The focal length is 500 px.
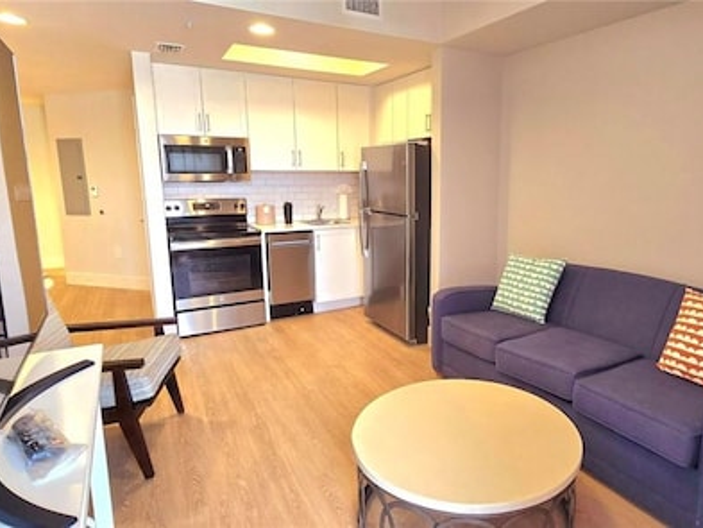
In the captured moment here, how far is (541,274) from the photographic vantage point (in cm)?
301

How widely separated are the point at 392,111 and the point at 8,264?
143 inches

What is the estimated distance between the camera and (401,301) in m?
4.05

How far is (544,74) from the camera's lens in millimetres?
3311

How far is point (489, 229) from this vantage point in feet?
12.7

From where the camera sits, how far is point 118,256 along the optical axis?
20.3ft

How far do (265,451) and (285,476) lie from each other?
0.85 feet

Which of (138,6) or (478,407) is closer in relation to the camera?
(478,407)

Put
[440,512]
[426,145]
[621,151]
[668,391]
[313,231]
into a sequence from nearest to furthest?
[440,512] → [668,391] → [621,151] → [426,145] → [313,231]

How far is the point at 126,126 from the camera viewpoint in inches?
230

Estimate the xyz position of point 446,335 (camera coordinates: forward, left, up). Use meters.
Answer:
(3.08, -0.61, -0.45)

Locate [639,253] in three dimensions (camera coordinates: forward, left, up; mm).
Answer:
(2772, -1713, 64)

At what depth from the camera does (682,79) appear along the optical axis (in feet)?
7.99

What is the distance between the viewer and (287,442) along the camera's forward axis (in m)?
2.63

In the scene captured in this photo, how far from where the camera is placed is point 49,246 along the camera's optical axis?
23.5ft

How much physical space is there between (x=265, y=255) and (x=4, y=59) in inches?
116

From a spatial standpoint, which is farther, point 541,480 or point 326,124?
point 326,124

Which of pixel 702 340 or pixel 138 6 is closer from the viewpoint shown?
pixel 702 340

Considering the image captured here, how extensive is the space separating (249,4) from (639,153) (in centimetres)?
238

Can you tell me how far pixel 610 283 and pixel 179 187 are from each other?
3.78 metres

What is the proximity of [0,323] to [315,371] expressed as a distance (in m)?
2.24

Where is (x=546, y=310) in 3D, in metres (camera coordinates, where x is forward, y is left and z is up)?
(2.95, -1.21, -0.29)

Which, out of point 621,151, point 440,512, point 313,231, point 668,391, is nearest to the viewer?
point 440,512
